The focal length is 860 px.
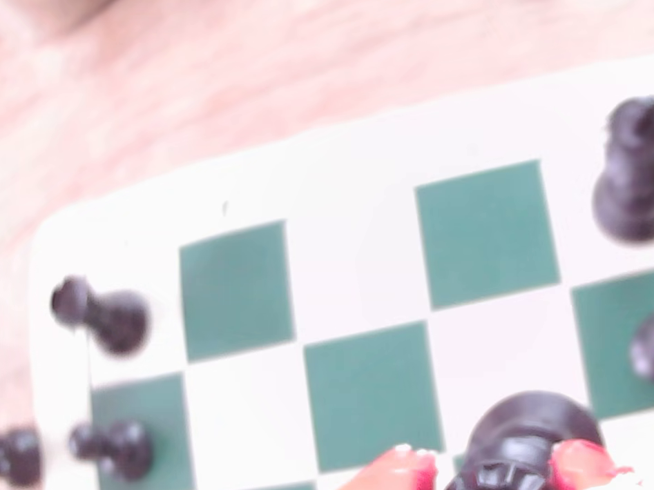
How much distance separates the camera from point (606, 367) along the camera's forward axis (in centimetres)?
21.3

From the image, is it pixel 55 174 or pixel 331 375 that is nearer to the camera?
pixel 331 375

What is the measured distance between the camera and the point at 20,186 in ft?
0.965

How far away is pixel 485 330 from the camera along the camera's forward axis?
0.740 ft

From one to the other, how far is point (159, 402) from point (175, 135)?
0.285ft

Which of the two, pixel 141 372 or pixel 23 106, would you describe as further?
pixel 23 106

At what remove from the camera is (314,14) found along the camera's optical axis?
0.271m

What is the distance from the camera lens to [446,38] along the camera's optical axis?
254 millimetres

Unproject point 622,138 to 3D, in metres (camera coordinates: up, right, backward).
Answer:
(0.024, 0.062, -0.173)

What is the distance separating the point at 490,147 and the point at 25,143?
0.175 meters

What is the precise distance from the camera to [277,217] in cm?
25.4

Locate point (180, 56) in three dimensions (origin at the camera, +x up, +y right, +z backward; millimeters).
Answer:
(66, -53, -285)

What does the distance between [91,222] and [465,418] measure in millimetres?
141

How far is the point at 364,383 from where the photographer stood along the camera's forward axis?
232 mm

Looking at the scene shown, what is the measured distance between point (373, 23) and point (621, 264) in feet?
0.359

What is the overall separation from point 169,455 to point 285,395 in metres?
0.042

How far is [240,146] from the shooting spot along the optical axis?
10.47 inches

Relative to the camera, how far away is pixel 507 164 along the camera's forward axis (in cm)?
23.6

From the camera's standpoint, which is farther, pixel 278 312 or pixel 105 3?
pixel 105 3

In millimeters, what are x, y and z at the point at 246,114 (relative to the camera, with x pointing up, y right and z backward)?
(42, -27, -269)

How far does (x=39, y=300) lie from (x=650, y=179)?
20.0 centimetres
